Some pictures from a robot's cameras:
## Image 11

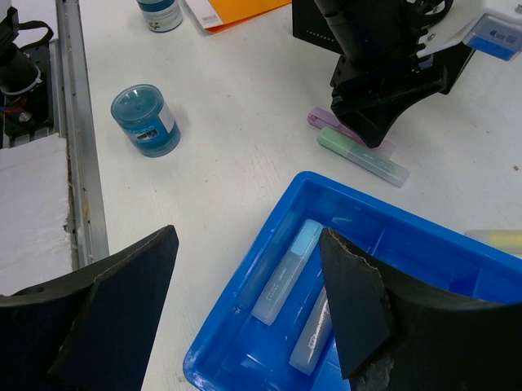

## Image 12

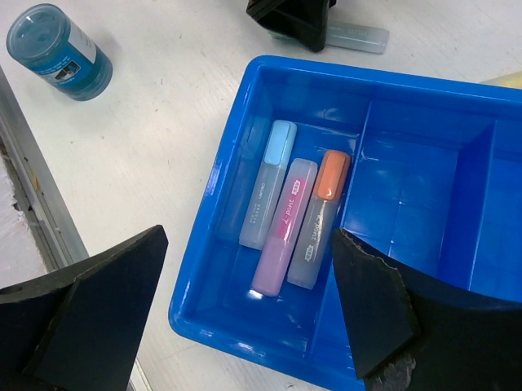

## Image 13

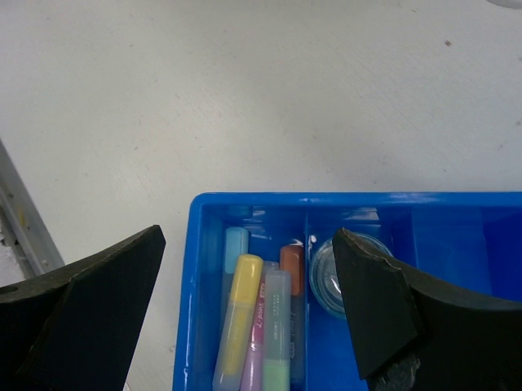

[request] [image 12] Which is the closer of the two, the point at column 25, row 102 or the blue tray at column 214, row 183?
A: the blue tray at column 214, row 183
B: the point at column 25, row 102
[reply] A: the blue tray at column 214, row 183
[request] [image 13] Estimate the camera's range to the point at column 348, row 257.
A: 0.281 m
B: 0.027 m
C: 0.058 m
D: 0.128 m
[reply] D: 0.128 m
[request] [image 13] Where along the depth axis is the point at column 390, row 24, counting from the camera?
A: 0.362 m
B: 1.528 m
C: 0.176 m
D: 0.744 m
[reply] A: 0.362 m
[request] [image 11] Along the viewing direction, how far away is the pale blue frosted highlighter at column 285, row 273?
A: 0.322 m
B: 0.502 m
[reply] A: 0.322 m
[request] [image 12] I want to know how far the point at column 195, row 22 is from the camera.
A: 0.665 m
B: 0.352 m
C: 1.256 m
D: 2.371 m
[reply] B: 0.352 m
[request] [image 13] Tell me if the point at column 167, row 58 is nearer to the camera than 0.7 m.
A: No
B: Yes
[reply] B: Yes
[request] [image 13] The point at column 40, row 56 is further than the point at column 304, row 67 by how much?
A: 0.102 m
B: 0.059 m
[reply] B: 0.059 m
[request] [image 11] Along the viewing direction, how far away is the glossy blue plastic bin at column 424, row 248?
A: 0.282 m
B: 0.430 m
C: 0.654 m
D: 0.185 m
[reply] A: 0.282 m
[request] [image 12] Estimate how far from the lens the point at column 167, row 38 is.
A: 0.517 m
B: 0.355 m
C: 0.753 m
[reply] B: 0.355 m
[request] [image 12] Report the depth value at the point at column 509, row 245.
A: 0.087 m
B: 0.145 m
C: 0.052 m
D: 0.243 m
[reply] D: 0.243 m
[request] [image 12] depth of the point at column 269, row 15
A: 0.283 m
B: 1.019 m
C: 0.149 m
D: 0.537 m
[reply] A: 0.283 m
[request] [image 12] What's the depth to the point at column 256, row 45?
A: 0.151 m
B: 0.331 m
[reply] B: 0.331 m
